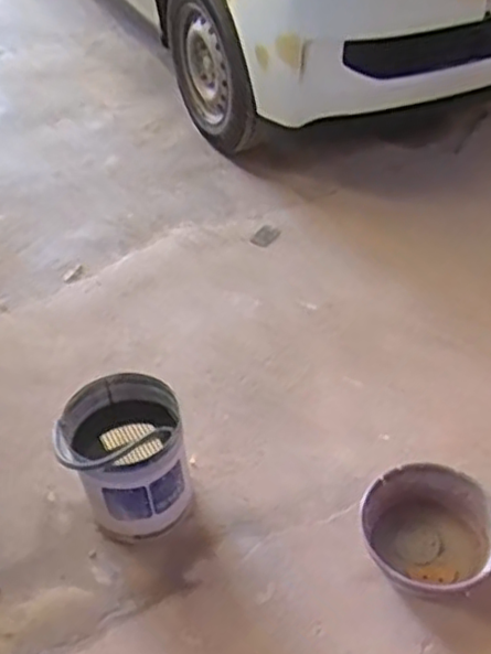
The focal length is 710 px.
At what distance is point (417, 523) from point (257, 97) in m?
1.637

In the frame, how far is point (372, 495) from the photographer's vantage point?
5.652ft

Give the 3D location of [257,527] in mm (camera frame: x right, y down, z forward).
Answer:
(29, 505, 1755)

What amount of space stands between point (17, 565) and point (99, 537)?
212mm

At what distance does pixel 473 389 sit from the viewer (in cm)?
195.4

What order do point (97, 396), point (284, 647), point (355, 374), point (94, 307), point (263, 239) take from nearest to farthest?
1. point (284, 647)
2. point (97, 396)
3. point (355, 374)
4. point (94, 307)
5. point (263, 239)

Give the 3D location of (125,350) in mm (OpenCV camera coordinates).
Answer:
(-373, 77, 2271)

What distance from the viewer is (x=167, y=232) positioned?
2.702 meters

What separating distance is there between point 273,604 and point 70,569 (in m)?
0.497

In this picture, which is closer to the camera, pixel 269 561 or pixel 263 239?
pixel 269 561

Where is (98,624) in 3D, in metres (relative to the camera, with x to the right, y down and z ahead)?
(-0.335, 0.677, 1.588)

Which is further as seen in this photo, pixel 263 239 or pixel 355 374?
pixel 263 239

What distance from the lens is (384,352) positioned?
2.119 metres

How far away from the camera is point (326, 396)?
2.060m

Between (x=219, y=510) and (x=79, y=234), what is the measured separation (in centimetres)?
116.9

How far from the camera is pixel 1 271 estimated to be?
2530 millimetres

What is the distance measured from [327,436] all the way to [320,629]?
550 mm

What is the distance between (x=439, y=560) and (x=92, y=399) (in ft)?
3.082

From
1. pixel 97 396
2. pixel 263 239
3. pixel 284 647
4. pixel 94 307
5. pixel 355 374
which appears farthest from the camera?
pixel 263 239

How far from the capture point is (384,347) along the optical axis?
212.2cm

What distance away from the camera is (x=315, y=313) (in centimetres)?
227.2

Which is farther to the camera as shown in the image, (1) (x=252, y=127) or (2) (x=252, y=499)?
(1) (x=252, y=127)

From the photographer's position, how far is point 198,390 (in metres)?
2.123
